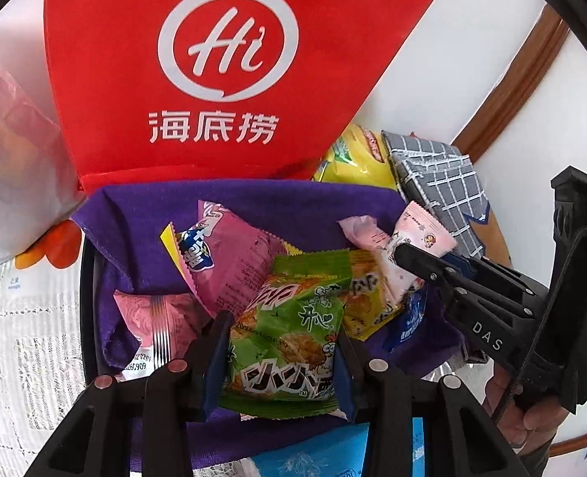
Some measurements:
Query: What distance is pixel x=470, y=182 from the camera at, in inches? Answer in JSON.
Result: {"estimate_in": 14.7}
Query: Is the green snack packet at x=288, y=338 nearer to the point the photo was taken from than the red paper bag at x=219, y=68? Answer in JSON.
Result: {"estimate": true}
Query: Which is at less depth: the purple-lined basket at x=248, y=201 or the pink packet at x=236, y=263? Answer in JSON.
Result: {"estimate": "pink packet"}
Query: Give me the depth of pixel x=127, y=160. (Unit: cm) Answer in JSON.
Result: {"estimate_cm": 15.8}
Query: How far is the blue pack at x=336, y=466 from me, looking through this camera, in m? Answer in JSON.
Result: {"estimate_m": 0.101}
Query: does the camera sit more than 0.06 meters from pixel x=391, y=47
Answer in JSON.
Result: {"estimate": true}
